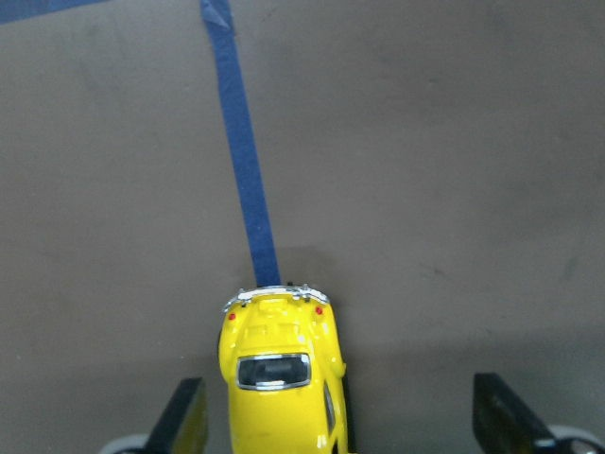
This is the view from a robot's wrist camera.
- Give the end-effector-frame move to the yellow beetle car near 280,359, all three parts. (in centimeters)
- 2.0 centimetres left, 1.2 centimetres up and 0.6 centimetres back.
